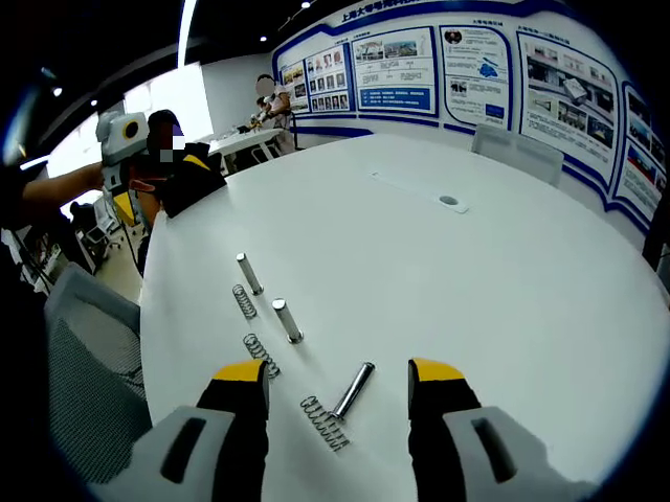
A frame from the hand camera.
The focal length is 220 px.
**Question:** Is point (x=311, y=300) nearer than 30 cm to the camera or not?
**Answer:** Yep.

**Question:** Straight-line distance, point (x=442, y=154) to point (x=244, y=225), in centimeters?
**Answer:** 73.4

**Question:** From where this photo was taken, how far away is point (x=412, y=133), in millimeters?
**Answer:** 2065

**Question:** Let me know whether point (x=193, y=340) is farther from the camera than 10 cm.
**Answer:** Yep.

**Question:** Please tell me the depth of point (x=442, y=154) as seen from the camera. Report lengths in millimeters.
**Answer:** 708

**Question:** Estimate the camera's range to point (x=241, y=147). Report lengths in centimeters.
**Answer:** 183.0

